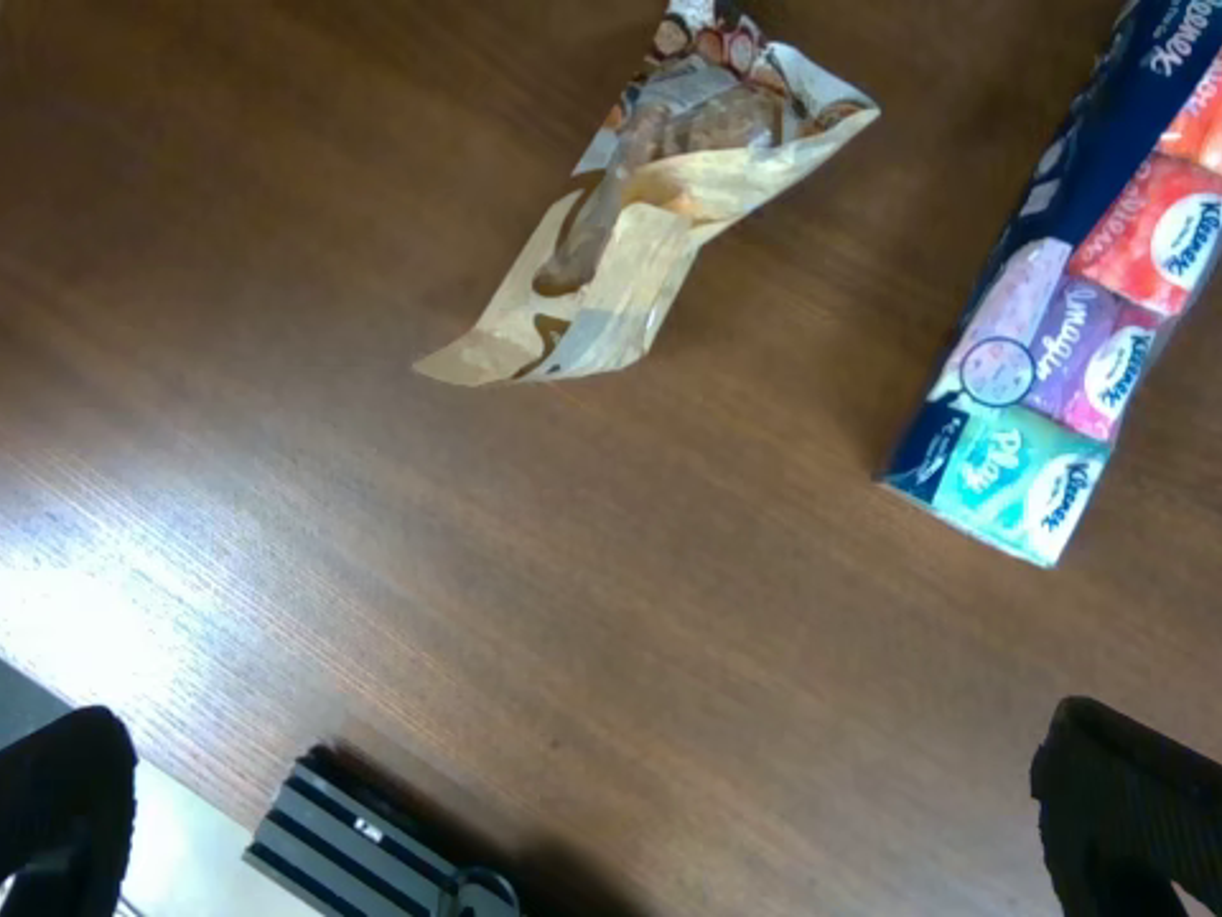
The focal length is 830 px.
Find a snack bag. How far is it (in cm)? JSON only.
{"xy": [731, 118], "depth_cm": 33.1}
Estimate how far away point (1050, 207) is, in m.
0.325
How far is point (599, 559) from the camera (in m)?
0.404
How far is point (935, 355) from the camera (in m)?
0.380
